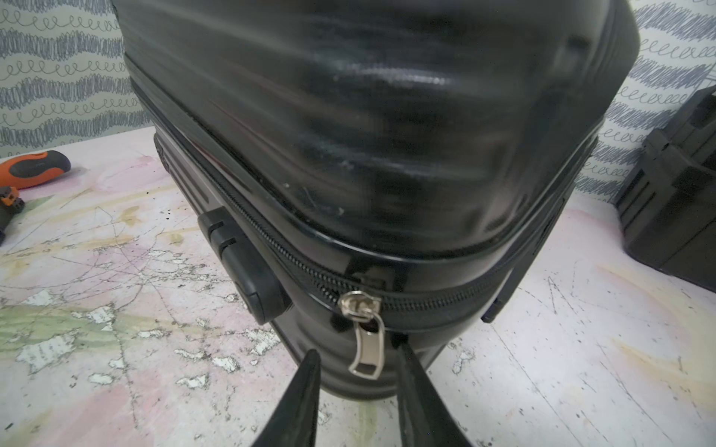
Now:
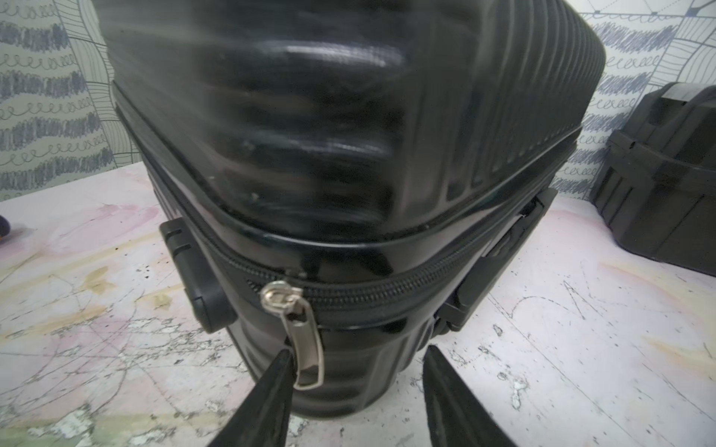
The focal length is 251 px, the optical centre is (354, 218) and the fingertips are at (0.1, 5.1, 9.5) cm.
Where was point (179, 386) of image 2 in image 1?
[179, 304]
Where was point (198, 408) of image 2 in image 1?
[190, 321]
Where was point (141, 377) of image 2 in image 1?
[152, 292]
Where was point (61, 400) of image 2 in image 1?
[95, 297]
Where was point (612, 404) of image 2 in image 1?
[551, 387]
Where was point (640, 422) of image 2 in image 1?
[573, 406]
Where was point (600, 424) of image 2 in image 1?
[532, 401]
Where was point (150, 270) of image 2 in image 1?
[171, 213]
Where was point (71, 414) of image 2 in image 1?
[101, 308]
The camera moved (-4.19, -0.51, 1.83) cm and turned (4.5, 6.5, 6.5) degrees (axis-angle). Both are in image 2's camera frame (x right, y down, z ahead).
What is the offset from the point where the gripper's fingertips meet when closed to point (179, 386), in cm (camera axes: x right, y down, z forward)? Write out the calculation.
In image 1: (179, 304)
Lens distortion: small
With the camera's turn undone = (179, 304) rotated by (-4.5, -6.5, -6.5) degrees = (139, 360)
Parallax in x = 139 - 179 = -40 px
Pixels from centre = 139 - 354 = -215 px
Depth = (focal length * move right - pixels from centre * move ahead) / parallax = (251 * (-4.19) - (-215) * 1.83) / (-40) = (-1051.69 - (-393.45)) / (-40) = -658.24 / (-40) = 16.5 cm
Right of the camera: about -11.5 cm
Down from the camera: about 10.4 cm
From the fingertips = (right, down, depth) - fingertips = (-11.5, 10.4, 16.5) - (0.1, 5.1, 9.5) = (-11.6, 5.3, 7.0) cm
Between the fingers? no
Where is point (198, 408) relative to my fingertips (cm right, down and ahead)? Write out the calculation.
In image 1: (190, 321)
Lens distortion: small
With the camera's turn undone = (190, 321) rotated by (-4.5, -6.5, -6.5) degrees = (154, 377)
Parallax in x = 154 - 198 = -44 px
Pixels from centre = 154 - 354 = -200 px
Depth = (focal length * move right - pixels from centre * move ahead) / parallax = (251 * (-4.19) - (-200) * 1.83) / (-44) = (-1051.69 - (-366)) / (-44) = -685.69 / (-44) = 15.6 cm
Right of the camera: about -9.8 cm
Down from the camera: about 11.0 cm
From the fingertips = (right, down, depth) - fingertips = (-9.8, 11.0, 15.6) - (0.1, 5.1, 9.5) = (-9.9, 5.9, 6.1) cm
Between the fingers? no
